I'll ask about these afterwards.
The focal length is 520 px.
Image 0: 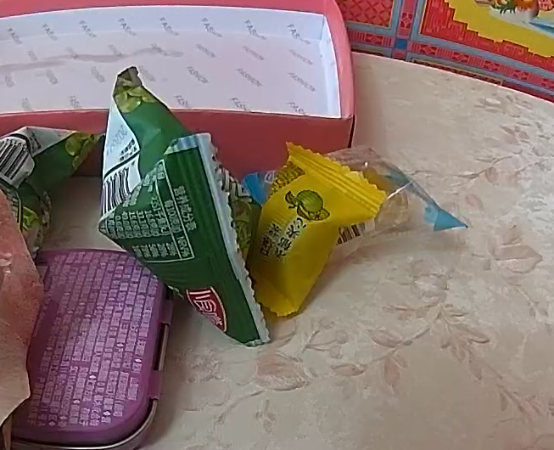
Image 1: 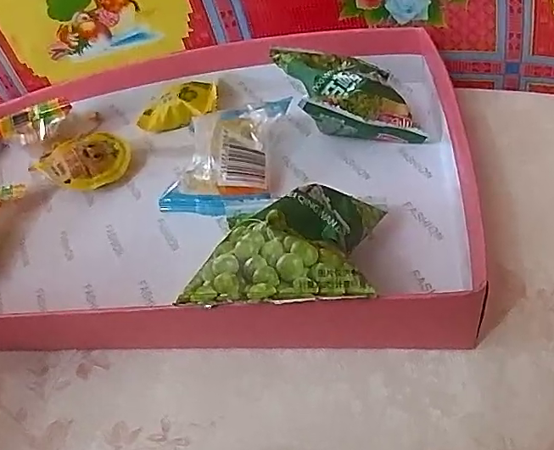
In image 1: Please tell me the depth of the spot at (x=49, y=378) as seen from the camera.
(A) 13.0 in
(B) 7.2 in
B
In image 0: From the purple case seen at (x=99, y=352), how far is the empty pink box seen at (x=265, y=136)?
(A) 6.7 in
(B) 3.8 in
B
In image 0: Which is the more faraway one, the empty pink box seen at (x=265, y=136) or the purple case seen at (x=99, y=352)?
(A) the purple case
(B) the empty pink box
B
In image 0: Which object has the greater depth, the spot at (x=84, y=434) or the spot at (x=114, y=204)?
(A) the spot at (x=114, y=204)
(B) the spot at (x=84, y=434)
A
